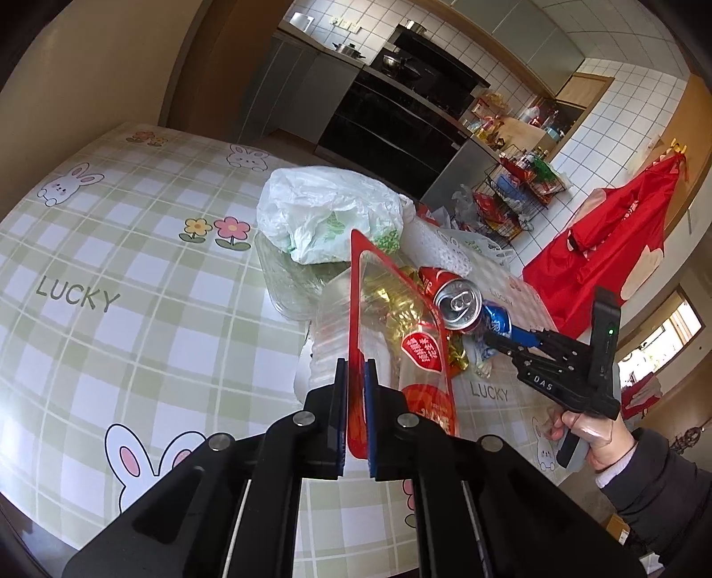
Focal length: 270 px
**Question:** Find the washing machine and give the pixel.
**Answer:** no washing machine visible

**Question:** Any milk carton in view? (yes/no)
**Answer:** no

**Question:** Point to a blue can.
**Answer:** (501, 323)

